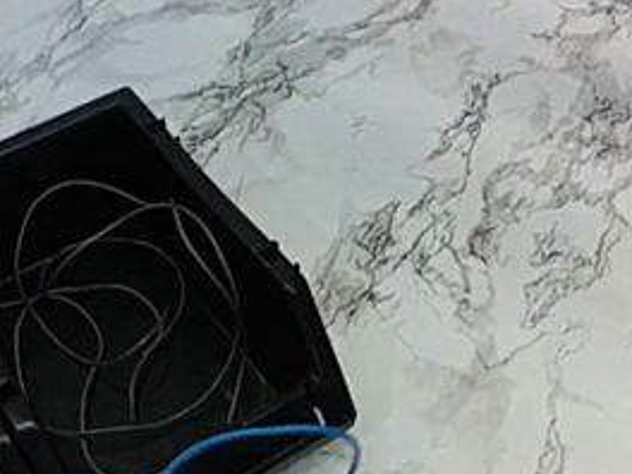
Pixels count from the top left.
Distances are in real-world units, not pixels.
The spot at 140,386 to the spot at 235,415, how far?
=> around 4.5 cm
Tell me how far it is between the spot at 515,290 and the spot at 123,372.
=> around 19.6 cm
What distance separates the spot at 140,386 from the camera?
=> around 35.0 cm
How far is the spot at 326,436 from me, looking through this camera?
=> around 32.1 cm
